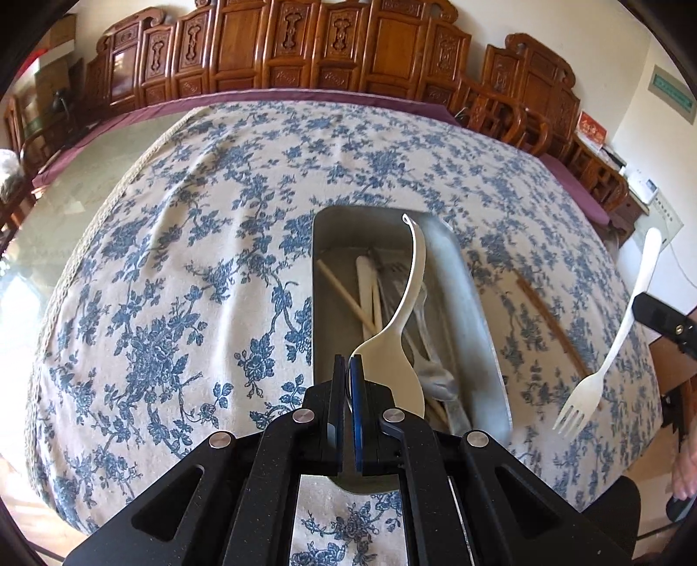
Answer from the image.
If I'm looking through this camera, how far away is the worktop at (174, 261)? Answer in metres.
That's 0.224 m.
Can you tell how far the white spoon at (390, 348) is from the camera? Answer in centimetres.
The depth is 14.7 cm.
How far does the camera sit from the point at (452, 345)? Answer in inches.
Estimated at 8.4 in.
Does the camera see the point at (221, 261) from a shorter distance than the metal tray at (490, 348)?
nope
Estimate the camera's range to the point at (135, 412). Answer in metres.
0.145 m.
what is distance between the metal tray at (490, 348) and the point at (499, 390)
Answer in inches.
About 1.2 in, straight-line.
